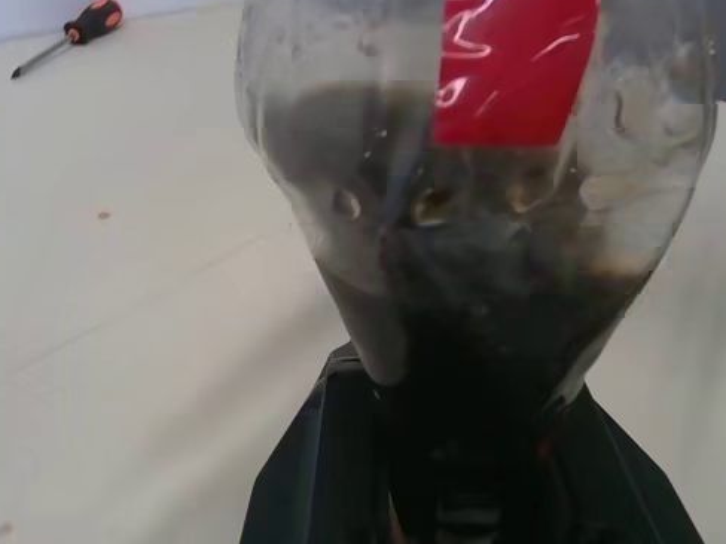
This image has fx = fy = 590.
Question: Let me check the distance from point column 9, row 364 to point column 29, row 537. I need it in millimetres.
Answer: 75 millimetres

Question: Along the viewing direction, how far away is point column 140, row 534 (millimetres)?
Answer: 165 millimetres

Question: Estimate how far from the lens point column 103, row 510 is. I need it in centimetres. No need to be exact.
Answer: 17 centimetres

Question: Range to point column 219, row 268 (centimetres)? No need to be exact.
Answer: 27 centimetres

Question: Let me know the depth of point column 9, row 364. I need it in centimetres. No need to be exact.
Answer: 22 centimetres

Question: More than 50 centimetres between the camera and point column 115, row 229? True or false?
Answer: False

